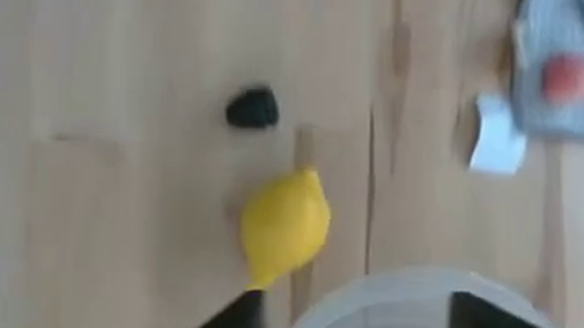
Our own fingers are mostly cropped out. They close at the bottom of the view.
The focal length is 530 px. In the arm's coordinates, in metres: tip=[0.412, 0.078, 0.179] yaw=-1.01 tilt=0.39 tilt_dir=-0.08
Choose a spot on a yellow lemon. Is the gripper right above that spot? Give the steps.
Yellow lemon: pixel (285, 218)
Going straight down, the gripper lands at: (266, 245)
Gap right in the image ≈ 0.009 m
Gap up in the image ≈ 0.013 m
Image right, in the arm's axes = (cos(yaw), sin(yaw)) = (cos(-1.01), sin(-1.01)) = (0.532, -0.847)
Image up, in the arm's axes = (-sin(yaw), cos(yaw)) = (0.847, 0.532)
Move = gap right × image right + gap up × image up = 0.009 × (0.532, -0.847) + 0.013 × (0.847, 0.532) = (0.016, -0.001) m
Target = tip + move = (0.412, 0.078) + (0.016, -0.001) = (0.428, 0.077) m
Length of the move = √(0.016² + (-0.001)²) = 0.016 m
Lined up (within 0.02 m)? 0.016 < 0.02, so yes
